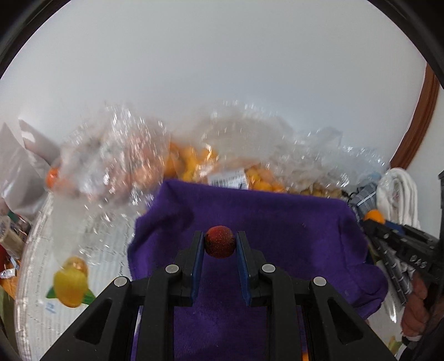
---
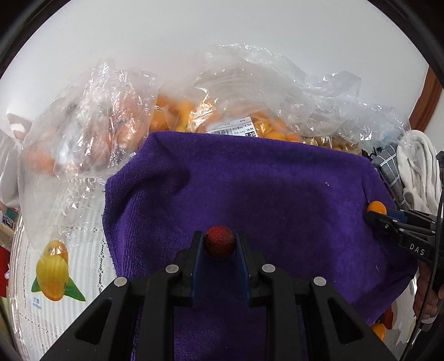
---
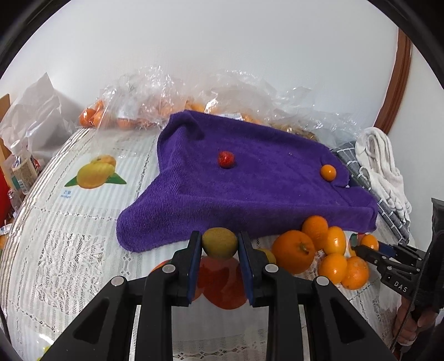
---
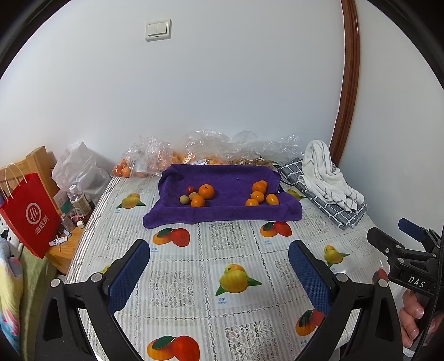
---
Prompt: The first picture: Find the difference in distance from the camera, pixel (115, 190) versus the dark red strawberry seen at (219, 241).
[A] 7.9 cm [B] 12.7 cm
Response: [A]

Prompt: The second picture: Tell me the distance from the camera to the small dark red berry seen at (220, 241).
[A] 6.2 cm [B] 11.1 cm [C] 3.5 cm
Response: [B]

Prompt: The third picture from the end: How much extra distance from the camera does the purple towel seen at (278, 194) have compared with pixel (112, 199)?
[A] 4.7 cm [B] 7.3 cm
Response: [B]

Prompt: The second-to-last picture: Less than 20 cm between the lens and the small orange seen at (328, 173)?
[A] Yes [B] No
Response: [B]

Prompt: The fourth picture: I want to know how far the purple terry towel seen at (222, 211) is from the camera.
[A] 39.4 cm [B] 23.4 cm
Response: [A]

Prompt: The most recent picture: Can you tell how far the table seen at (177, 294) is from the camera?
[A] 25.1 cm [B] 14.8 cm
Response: [A]

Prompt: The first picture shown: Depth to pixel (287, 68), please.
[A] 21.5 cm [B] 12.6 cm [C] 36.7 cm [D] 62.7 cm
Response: [A]

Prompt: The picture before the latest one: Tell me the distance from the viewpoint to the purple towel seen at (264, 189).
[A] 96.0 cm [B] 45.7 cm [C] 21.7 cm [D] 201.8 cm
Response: [C]

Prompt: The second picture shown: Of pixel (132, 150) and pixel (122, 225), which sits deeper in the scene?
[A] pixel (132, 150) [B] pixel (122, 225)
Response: [A]

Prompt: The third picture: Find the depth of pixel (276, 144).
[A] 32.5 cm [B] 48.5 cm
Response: [A]

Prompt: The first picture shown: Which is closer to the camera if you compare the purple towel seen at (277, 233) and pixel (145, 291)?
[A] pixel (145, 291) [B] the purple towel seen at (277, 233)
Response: [A]

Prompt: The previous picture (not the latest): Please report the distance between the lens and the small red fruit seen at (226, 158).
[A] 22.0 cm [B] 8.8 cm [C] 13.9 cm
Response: [A]

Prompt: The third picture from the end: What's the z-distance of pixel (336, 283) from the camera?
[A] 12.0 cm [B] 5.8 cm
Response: [A]

